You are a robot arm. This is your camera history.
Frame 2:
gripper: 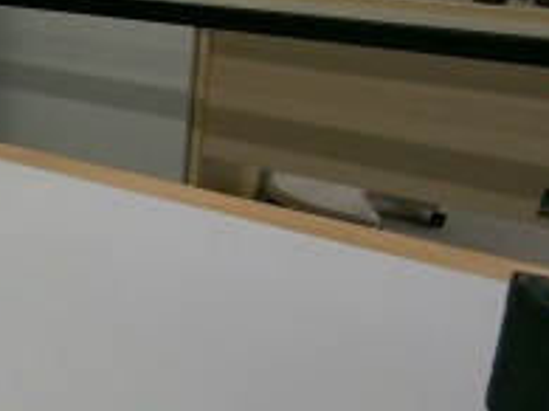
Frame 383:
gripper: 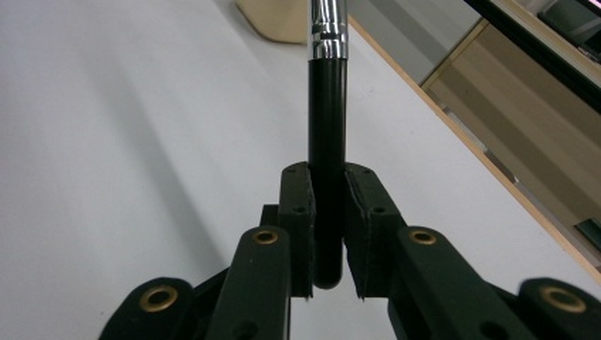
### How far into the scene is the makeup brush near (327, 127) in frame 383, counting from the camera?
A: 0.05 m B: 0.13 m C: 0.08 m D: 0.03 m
C: 0.08 m

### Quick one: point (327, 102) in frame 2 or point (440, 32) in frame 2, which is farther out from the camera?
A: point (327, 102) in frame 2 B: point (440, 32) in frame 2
A: point (327, 102) in frame 2

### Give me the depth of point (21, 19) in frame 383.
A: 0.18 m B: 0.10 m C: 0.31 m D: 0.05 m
A: 0.18 m

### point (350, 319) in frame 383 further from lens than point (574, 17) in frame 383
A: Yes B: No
B: No

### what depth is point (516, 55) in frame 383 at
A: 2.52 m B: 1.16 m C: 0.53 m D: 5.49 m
B: 1.16 m

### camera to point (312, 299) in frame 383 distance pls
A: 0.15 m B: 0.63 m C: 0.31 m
A: 0.15 m

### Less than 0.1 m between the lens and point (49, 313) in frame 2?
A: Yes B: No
B: No

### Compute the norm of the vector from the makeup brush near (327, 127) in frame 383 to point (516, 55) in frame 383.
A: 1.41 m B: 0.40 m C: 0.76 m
A: 1.41 m

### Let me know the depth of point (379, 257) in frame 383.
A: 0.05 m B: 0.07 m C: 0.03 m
B: 0.07 m

